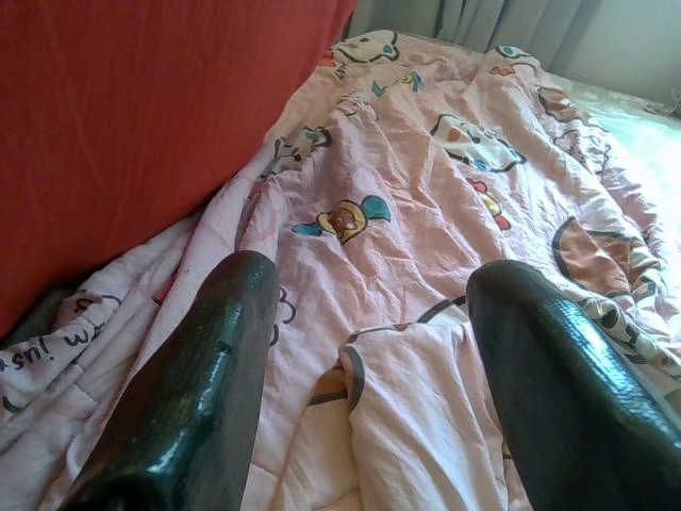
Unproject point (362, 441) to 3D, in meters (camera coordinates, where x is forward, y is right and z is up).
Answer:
(0.337, 0.017, -0.147)

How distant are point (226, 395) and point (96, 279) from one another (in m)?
0.375

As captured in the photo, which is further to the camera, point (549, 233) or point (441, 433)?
point (549, 233)

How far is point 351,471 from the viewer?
0.339 m

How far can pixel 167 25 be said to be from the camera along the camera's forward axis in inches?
9.81

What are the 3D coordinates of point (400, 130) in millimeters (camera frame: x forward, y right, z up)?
(784, 110, 229)

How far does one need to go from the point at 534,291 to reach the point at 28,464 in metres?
0.346

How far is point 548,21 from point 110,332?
55.61 inches

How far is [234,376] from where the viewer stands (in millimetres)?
66

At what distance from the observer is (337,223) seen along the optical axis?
1.918ft

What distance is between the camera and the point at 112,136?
0.903ft

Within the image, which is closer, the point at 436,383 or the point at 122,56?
the point at 122,56

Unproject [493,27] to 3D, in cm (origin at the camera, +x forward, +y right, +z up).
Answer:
(127.3, 46.0, 68.6)

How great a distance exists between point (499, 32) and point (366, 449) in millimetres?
1353

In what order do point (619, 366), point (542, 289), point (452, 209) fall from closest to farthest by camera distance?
point (619, 366), point (542, 289), point (452, 209)

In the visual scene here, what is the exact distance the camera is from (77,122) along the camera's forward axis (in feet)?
0.787

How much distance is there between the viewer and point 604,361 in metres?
0.062

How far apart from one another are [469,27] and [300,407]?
1285 millimetres

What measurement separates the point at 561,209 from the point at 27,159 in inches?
29.50

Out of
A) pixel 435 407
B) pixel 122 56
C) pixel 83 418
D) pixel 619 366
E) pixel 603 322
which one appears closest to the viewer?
pixel 619 366

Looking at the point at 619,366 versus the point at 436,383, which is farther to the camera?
the point at 436,383

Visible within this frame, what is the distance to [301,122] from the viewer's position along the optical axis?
31.67 inches

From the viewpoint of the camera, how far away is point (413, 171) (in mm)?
713
